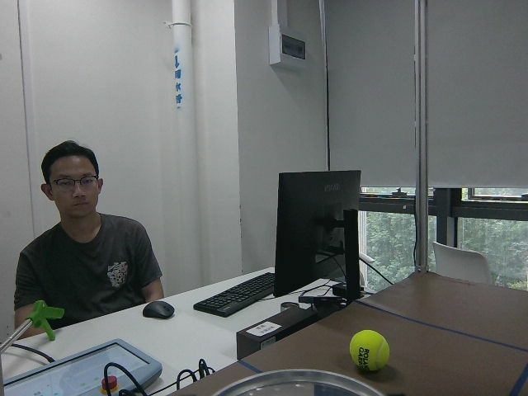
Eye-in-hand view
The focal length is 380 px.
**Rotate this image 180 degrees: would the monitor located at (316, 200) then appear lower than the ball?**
Yes

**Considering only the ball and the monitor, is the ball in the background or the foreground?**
The foreground

